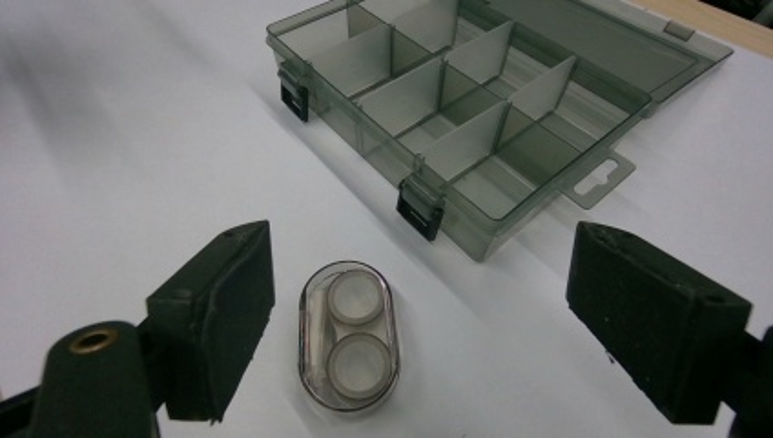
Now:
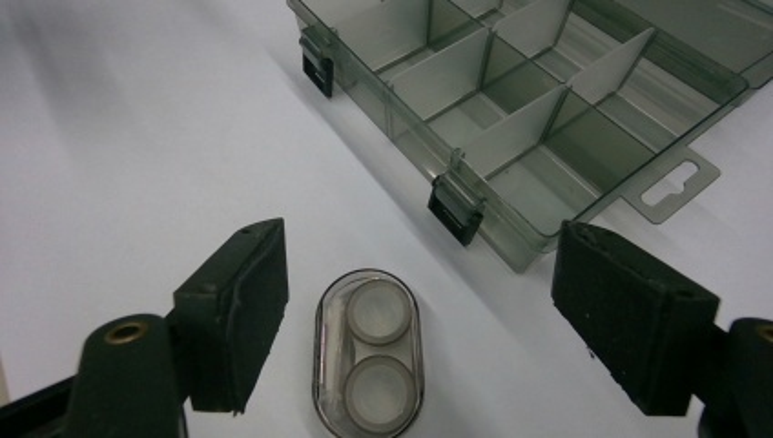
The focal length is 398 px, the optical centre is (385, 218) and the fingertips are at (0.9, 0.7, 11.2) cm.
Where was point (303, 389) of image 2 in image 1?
[288, 373]
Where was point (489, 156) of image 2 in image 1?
[446, 161]
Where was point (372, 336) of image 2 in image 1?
[351, 318]
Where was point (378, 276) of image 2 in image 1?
[354, 267]
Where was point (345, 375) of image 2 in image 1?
[327, 352]
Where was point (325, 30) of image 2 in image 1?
[301, 62]
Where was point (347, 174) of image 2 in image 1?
[323, 186]
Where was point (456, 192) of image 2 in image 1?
[420, 192]
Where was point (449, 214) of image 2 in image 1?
[415, 214]
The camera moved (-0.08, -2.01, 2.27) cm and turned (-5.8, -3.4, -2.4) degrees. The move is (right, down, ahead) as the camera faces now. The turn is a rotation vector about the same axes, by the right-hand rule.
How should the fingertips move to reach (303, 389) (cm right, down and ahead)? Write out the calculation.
Match in image 1: (288, 373)
Lens distortion: small
Without the rotation = (288, 373) rotated by (5.8, 3.4, 2.4) degrees = (310, 323)
Parallax in y = 323 - 389 = -66 px
Pixels from centre = 323 - 218 = 105 px
Depth = (focal length * move down - pixels from centre * move ahead) / parallax = (398 * (-2.01) - 105 * 2.27) / (-66) = (-799.98 - 238.35) / (-66) = -1038.33 / (-66) = 15.7 cm
Right of the camera = (x - centre x) * depth / focal length = (303 - 385) * 15.7 / 398 = -3.2 cm
Down from the camera = (y - centre y) * depth / focal length = (389 - 218) * 15.7 / 398 = 6.7 cm
From the fingertips = (right, down, depth) - fingertips = (-3.2, 6.7, 15.7) - (0.9, 0.7, 11.2) = (-4.1, 6.0, 4.5) cm
If I closed now, would that point be between the fingertips? no
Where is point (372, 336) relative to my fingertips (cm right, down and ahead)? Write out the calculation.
Match in image 1: (351, 318)
Lens distortion: small
Without the rotation = (351, 318) rotated by (5.8, 3.4, 2.4) degrees = (372, 275)
Parallax in y = 275 - 336 = -61 px
Pixels from centre = 275 - 218 = 57 px
Depth = (focal length * move down - pixels from centre * move ahead) / parallax = (398 * (-2.01) - 57 * 2.27) / (-61) = (-799.98 - 129.39) / (-61) = -929.37 / (-61) = 15.2 cm
Right of the camera = (x - centre x) * depth / focal length = (372 - 385) * 15.2 / 398 = -0.5 cm
Down from the camera = (y - centre y) * depth / focal length = (336 - 218) * 15.2 / 398 = 4.5 cm
From the fingertips = (right, down, depth) - fingertips = (-0.5, 4.5, 15.2) - (0.9, 0.7, 11.2) = (-1.4, 3.8, 4.0) cm
If I closed now, would that point be between the fingertips? no
